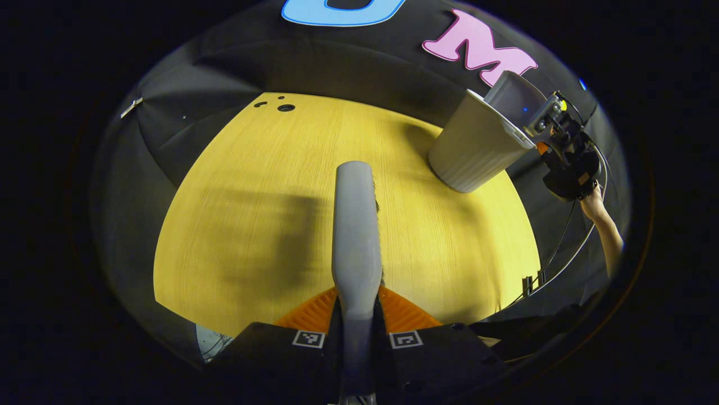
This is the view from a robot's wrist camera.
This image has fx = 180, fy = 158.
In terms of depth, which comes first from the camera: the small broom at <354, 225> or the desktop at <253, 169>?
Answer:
The small broom
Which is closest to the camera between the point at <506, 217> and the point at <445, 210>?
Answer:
The point at <445, 210>
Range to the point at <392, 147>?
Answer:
Roughly 420 mm
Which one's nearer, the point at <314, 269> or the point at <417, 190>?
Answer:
The point at <314, 269>
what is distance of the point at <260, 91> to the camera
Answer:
Roughly 426 mm
